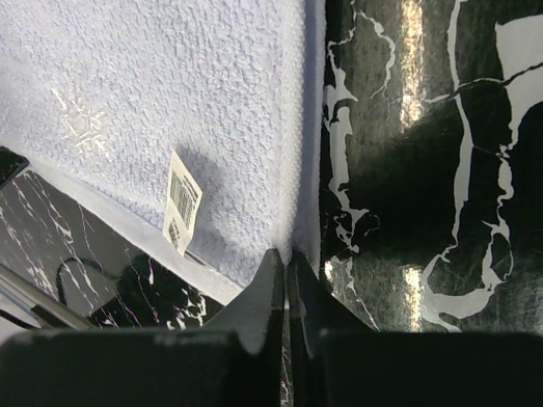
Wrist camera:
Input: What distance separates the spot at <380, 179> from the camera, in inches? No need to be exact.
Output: Approx. 4 inches
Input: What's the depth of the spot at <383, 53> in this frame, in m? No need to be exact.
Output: Approx. 0.10 meters
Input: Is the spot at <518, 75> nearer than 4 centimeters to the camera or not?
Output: No
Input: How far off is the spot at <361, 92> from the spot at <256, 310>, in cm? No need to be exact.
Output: Approx. 6 centimeters
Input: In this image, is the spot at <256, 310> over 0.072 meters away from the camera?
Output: Yes
